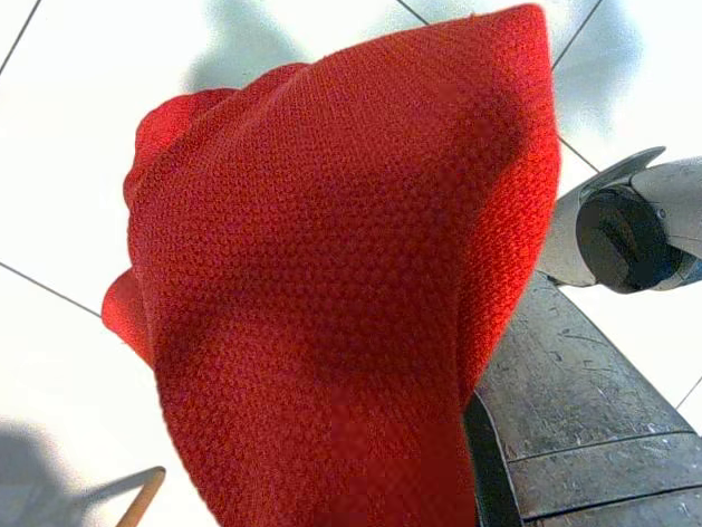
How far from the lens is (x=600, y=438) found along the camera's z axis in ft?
0.35

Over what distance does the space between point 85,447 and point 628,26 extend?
988 millimetres

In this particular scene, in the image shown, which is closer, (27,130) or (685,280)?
(685,280)

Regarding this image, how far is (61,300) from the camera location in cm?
59.9

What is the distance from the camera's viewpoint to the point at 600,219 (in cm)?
34.0

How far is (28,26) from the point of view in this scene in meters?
0.54

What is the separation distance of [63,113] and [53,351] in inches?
12.24

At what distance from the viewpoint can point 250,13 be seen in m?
0.57

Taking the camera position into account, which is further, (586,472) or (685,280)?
(685,280)

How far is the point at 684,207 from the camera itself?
11.13 inches

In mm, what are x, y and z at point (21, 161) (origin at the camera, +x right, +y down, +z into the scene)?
(-408, -127, 559)

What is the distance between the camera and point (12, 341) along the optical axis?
594mm

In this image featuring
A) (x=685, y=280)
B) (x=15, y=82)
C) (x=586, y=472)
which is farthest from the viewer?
(x=15, y=82)

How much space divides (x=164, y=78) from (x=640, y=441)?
0.61m

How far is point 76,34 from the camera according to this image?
1.805 feet

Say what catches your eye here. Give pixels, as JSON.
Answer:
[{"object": "red knitted cloth", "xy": [328, 285]}]

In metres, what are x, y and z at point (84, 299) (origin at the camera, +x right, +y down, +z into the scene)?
(-0.357, 0.048, 0.604)

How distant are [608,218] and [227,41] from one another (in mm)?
486
